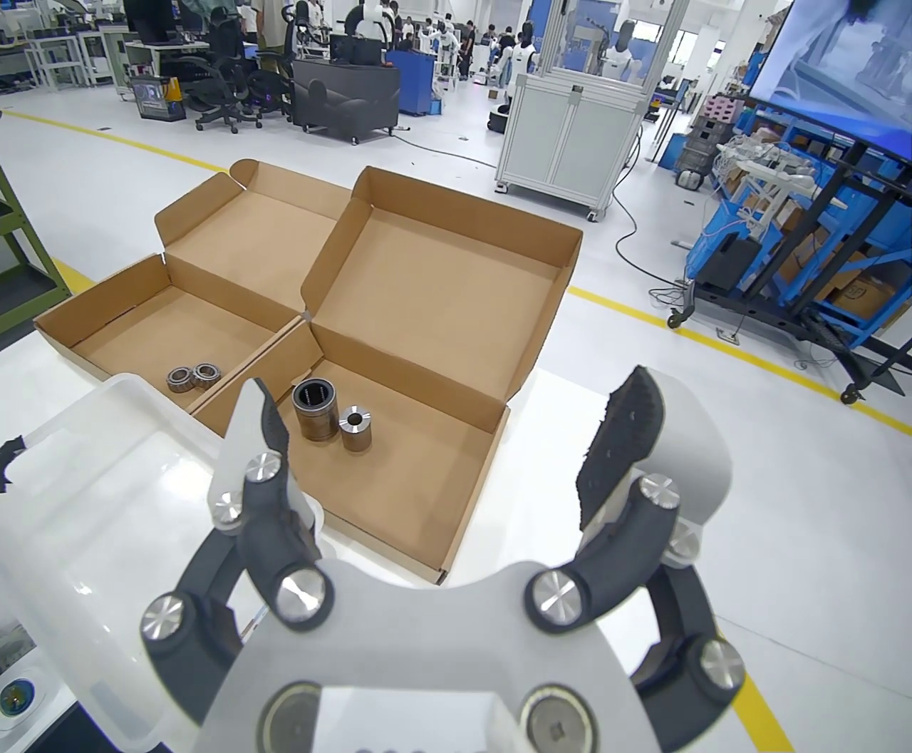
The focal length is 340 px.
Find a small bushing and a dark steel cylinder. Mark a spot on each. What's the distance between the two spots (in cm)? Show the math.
Small bushing: at (355, 429), depth: about 40.8 cm
Dark steel cylinder: at (315, 408), depth: about 39.5 cm
Difference in the image plane: about 5.1 cm
Depth difference = 40.8 - 39.5 = 1.3 cm
Distance = sqrt(difference in the image plane^2 + depth difference^2) = sqrt(5.1^2 + 1.3^2) = 5.3 cm
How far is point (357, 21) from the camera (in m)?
2.94
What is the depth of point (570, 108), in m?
2.50
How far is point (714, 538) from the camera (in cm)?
105.2
